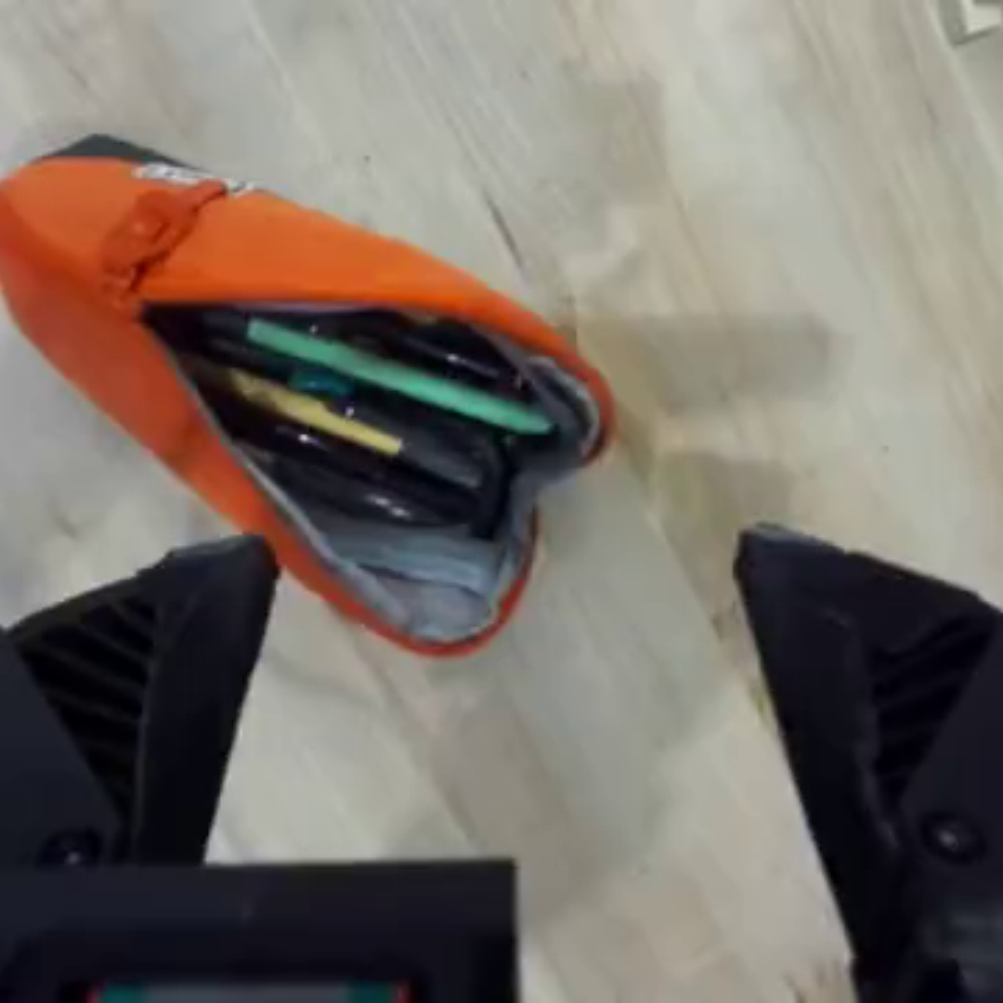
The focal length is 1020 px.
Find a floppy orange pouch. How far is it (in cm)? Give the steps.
Position in the image: (349, 391)
Opposite edges: (194, 488), (350, 227)
Size in the image = √((350 - 194)² + (488 - 227)²) = 304 px
Actual size ≈ 10.2 cm
Depth = focal length · actual size / size in the image = 1020 · 10.2 / 304 = 34.2 cm
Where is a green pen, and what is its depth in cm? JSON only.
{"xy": [310, 349], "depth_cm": 36.3}
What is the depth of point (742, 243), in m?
0.404
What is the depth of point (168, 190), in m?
0.321
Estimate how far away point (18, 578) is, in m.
0.411
